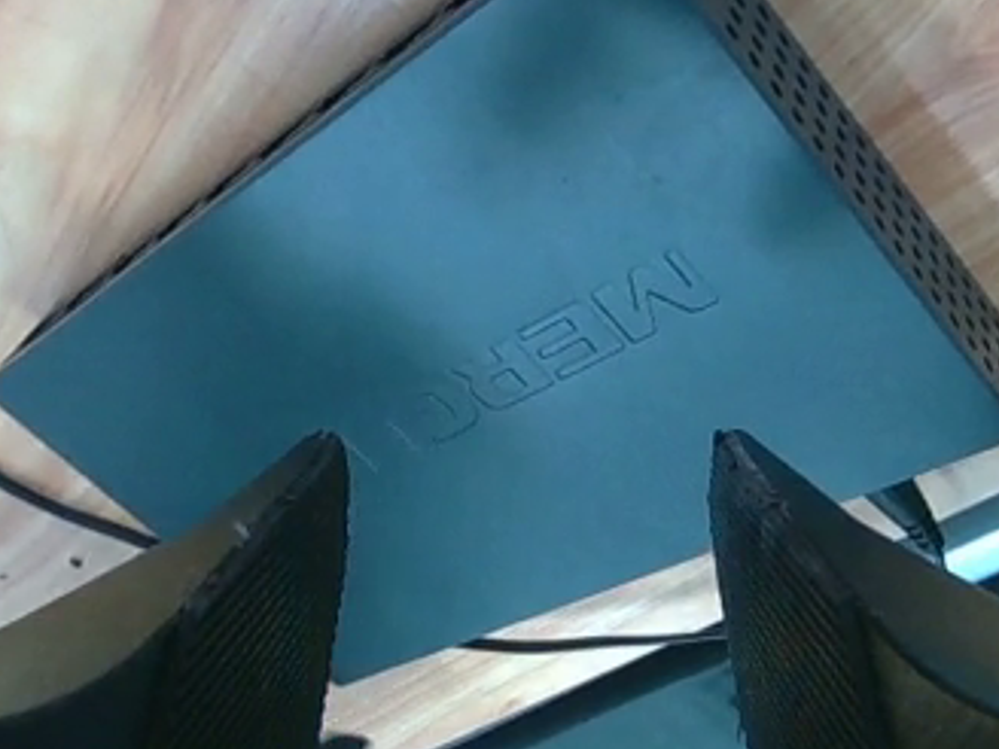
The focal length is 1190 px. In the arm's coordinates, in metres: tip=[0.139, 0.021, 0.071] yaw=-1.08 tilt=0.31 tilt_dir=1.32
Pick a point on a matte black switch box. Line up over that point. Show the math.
Matte black switch box: pixel (589, 229)
Going straight down, the gripper lands at: (585, 295)
Gap right in the picture: about 0.000 m
Gap up in the picture: about 0.013 m
Picture right, in the arm's axes = (cos(yaw), sin(yaw)) = (cos(-1.08), sin(-1.08)) = (0.471, -0.882)
Picture up, in the arm's axes = (-sin(yaw), cos(yaw)) = (0.882, 0.471)
Move = gap right * picture right + gap up * picture up = 0.000 * (0.471, -0.882) + 0.013 * (0.882, 0.471) = (0.011, 0.006) m
Target = tip + move = (0.139, 0.021) + (0.011, 0.006) = (0.150, 0.027) m
Length of the move = sqrt(0.011^2 + 0.006^2) = 0.013 m
Lined up to begin with (within 0.02 m)? 0.013 < 0.02, so yes
